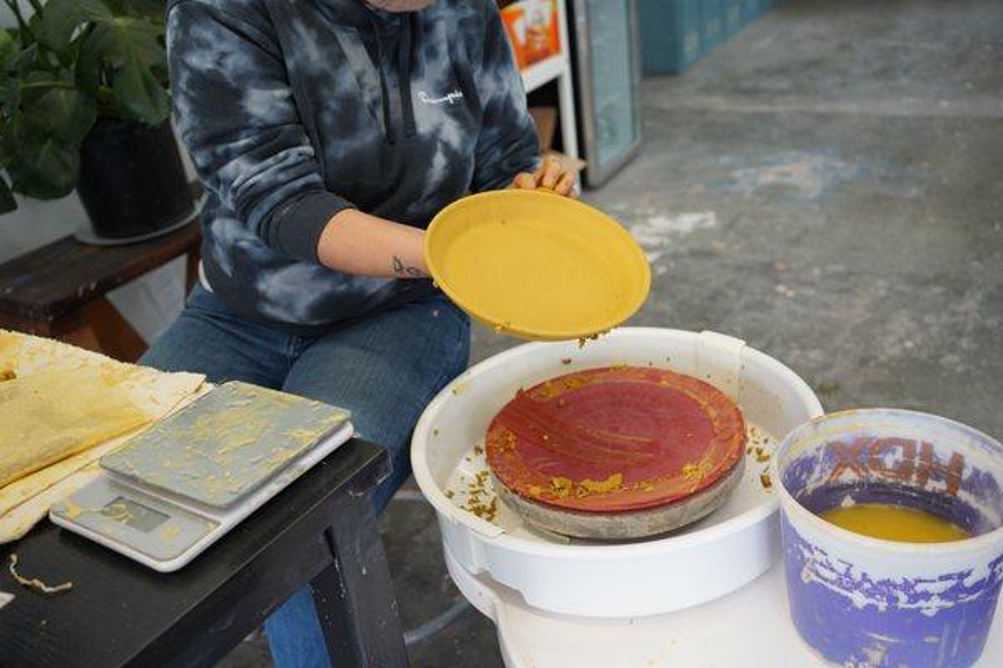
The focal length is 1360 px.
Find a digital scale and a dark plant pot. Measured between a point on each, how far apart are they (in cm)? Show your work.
Digital scale: at (203, 473), depth ≈ 119.0 cm
Dark plant pot: at (132, 179), depth ≈ 219.2 cm
Offset in the image plane ≈ 49.8 cm
Depth offset = 219.2 − 119.0 = 100.2 cm
Distance = √(offset in the image plane² + depth offset²) = √(49.8² + 100.2²) = 111.9 cm
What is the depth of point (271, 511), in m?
1.177
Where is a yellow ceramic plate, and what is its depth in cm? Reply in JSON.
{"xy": [537, 264], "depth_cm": 152.8}
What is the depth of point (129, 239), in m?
2.228
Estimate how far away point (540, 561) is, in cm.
135.6
